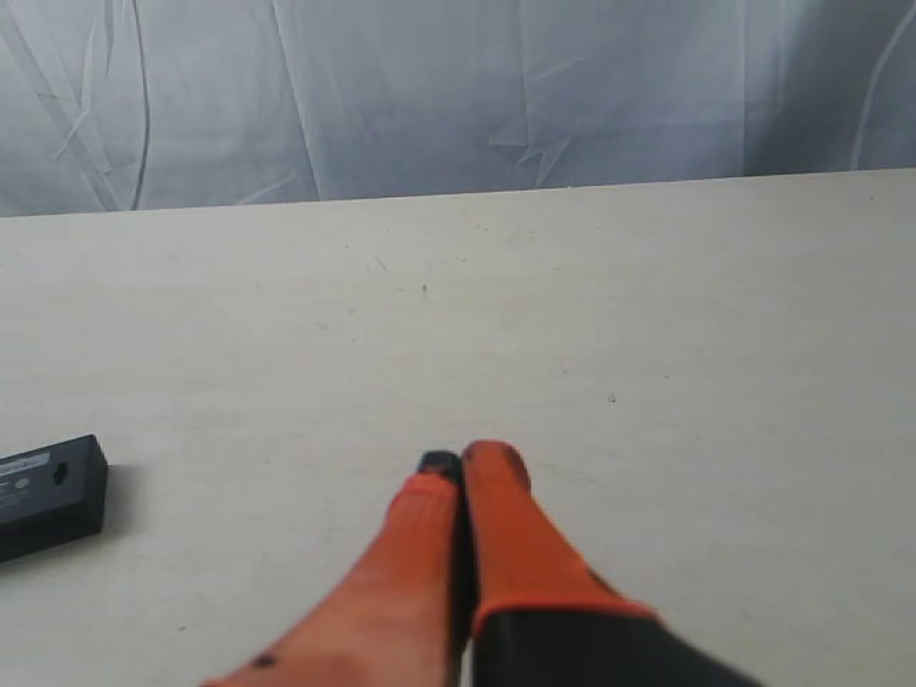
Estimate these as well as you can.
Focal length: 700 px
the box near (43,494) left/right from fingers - 20.1 centimetres left.
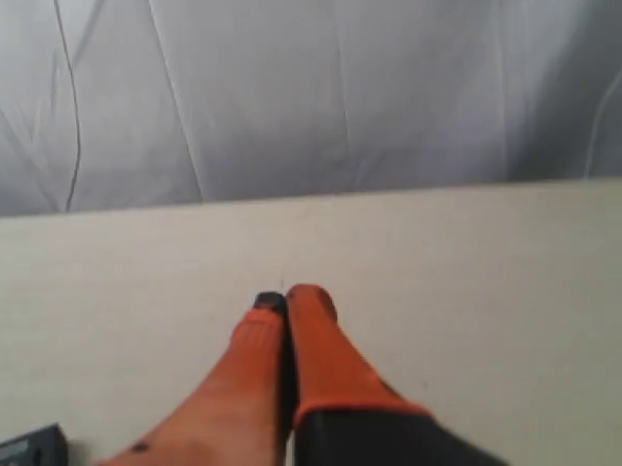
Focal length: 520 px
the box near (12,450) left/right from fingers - 19.6 centimetres left.
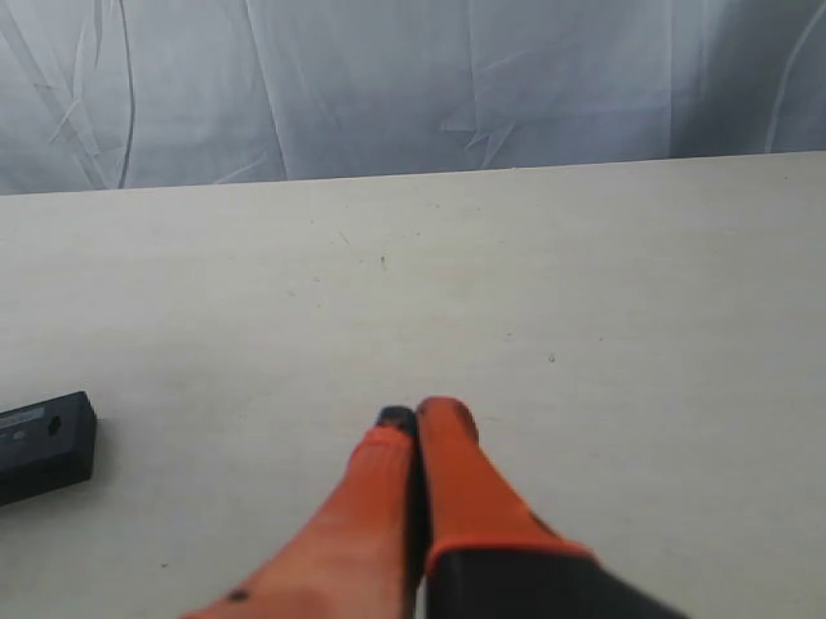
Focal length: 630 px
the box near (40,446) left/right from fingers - 20.0 centimetres left.
